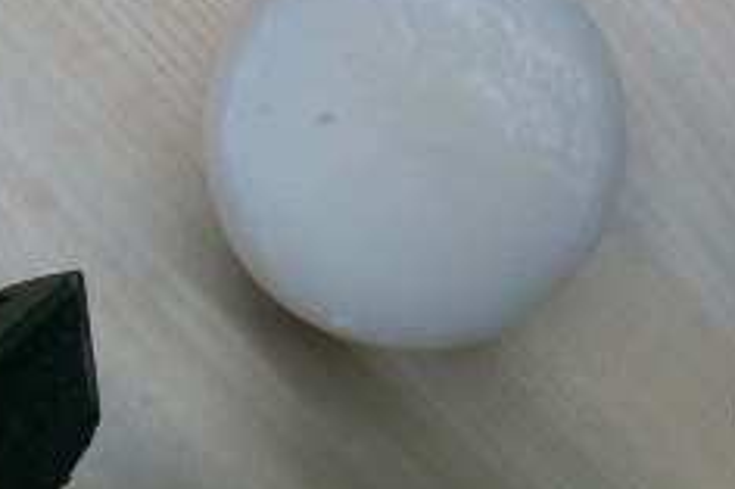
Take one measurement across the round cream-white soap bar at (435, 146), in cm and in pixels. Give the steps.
Physical size ≈ 6.1 cm
Opposite edges: (234, 46), (602, 230)
Size in pixels = sqrt((602 - 234)^2 + (230 - 46)^2) = 411 px
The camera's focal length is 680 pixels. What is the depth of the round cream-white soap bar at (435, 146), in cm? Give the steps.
Distance = focal length * physical size / size in pixels = 680 * 6.1 / 411 = 10.1 cm
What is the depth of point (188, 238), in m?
0.132
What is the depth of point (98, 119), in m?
0.129
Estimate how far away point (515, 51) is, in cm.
9.8
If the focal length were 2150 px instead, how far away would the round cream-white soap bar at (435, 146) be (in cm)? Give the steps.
Distance = focal length * physical size / size in pixels = 2150 * 6.1 / 411 = 31.9 cm
